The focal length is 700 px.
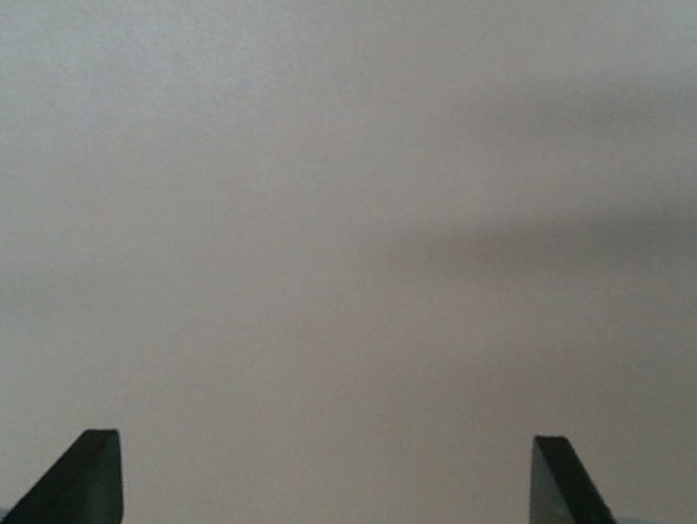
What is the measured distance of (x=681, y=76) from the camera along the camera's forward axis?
436 mm

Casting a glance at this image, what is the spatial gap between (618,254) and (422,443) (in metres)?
0.20

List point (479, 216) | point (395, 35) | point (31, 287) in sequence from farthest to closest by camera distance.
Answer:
point (31, 287) > point (479, 216) > point (395, 35)

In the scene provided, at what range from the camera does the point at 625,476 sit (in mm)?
517

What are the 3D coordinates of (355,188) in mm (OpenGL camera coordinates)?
(5, 50, -468)

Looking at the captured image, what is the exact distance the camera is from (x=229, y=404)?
1.696ft

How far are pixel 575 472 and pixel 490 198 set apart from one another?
0.34 metres

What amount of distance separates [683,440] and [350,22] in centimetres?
37.8

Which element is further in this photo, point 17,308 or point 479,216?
point 17,308

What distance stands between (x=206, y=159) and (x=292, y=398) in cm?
18.2

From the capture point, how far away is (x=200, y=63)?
0.45 metres

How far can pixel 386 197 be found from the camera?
1.536 feet

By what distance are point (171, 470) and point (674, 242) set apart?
39.6 cm

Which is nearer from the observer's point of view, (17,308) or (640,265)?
(640,265)

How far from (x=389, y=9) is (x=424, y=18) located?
0.074 feet

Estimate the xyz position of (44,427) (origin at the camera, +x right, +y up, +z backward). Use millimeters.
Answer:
(-224, -121, -530)

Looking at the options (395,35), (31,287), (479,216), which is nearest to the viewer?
(395,35)

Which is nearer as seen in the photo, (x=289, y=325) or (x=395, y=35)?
(x=395, y=35)

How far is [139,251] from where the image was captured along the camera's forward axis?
1.601 feet

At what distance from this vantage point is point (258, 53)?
1.464 feet

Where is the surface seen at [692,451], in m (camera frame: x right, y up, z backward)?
(0.250, -0.137, -0.509)

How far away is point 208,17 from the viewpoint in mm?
441

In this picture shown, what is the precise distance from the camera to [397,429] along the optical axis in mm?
516
